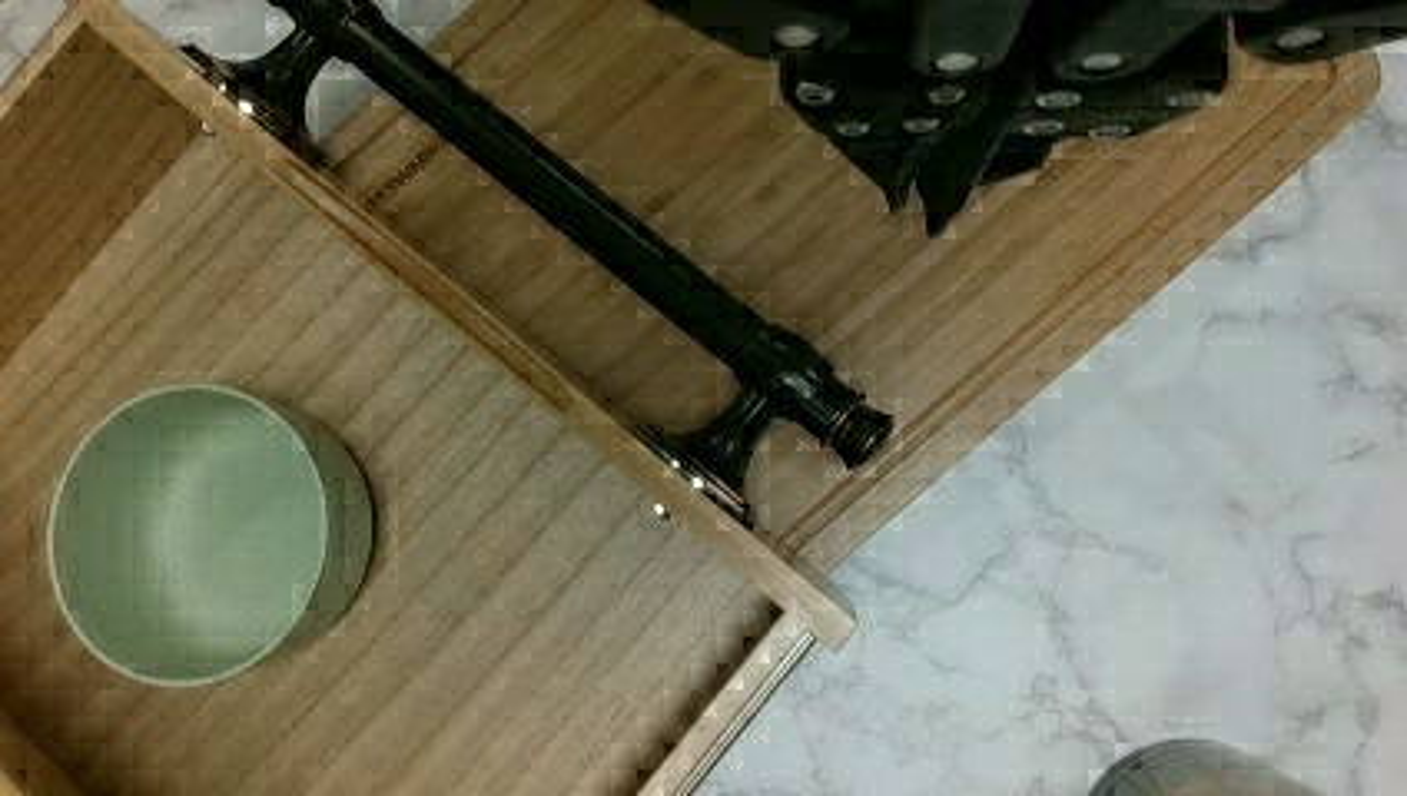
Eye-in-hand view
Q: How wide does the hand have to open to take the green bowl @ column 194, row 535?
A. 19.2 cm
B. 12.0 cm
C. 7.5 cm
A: B. 12.0 cm
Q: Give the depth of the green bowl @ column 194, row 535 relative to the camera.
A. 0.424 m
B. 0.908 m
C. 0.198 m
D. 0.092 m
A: A. 0.424 m
